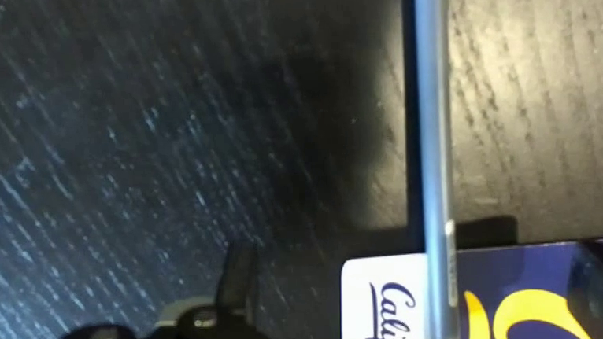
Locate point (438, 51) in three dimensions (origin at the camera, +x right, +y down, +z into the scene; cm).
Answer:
(3.6, -3.1, 15.6)

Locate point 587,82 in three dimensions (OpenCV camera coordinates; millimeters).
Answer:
(84, -26, 171)

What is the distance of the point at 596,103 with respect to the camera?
0.173 metres

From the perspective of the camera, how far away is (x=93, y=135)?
15.1cm

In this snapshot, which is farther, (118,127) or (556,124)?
(556,124)

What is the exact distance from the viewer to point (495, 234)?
0.578 ft

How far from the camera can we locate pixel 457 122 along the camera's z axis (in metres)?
0.168

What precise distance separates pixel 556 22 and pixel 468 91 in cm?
3.1

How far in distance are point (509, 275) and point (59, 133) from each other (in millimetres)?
137

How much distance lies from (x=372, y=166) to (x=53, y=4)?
0.301 feet

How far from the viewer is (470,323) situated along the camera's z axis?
0.178 metres

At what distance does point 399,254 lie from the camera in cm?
17.2

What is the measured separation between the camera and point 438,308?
0.554ft

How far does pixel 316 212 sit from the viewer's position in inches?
6.49

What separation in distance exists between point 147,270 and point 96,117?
0.044m
